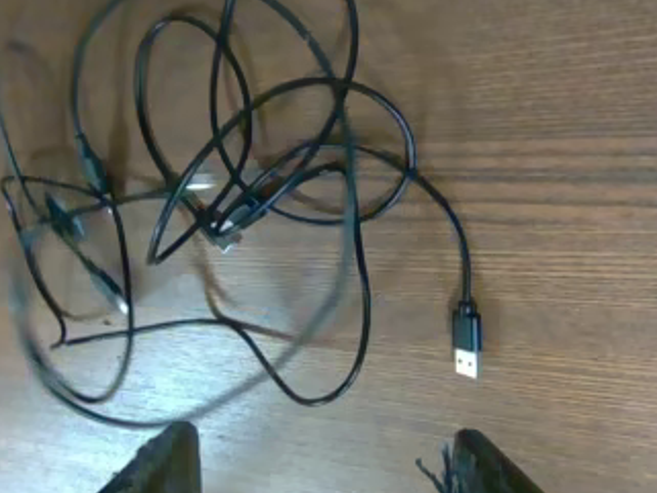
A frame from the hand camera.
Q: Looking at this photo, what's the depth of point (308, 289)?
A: 352 mm
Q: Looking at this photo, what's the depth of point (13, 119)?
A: 428 mm
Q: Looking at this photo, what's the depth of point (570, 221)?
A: 278 mm
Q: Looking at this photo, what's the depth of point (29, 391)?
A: 492 mm
